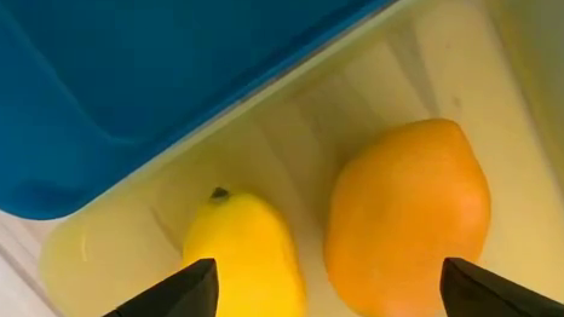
Operator: When handing tools across in bottom-to-top image order, which of the lemon at pixel <245, 269> or the orange at pixel <408, 220> passes over last?
Robot: the orange
Operator: Suppose the wrist-camera picture is spun 180 degrees. Of the orange at pixel <408, 220> or the lemon at pixel <245, 269>, which ends up closer to the image's top?
Robot: the lemon
Operator: Sweeping your eyes across this photo in one direction, from which side, left or right, should you start so that the lemon at pixel <245, 269> is seen before the orange at pixel <408, 220>?
Robot: left
Operator: If a divider were set up midway between the lemon at pixel <245, 269> and the orange at pixel <408, 220>, which compartment would the orange at pixel <408, 220> end up in, from the camera's view: left or right?
Robot: right
